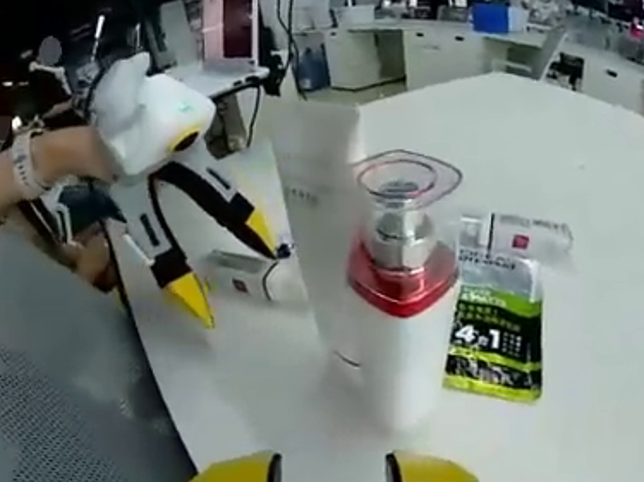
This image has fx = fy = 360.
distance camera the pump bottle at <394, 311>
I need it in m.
0.130 m.
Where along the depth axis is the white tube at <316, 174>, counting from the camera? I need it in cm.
15.1 cm.
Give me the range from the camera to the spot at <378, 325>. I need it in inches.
5.5 in.
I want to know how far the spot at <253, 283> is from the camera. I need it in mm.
310 mm.
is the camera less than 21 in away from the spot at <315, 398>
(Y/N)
Y.
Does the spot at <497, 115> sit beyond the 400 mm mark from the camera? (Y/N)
Y.
